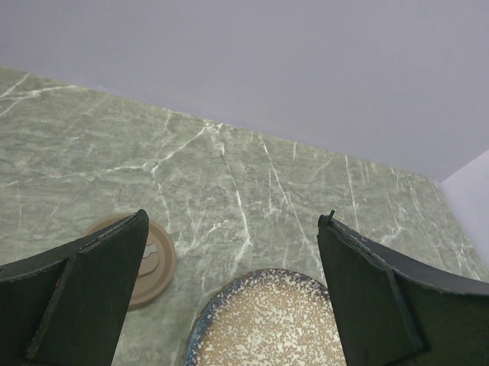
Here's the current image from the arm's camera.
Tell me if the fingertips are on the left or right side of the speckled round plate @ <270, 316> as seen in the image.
left
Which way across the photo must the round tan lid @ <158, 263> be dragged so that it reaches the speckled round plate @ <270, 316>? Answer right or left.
right
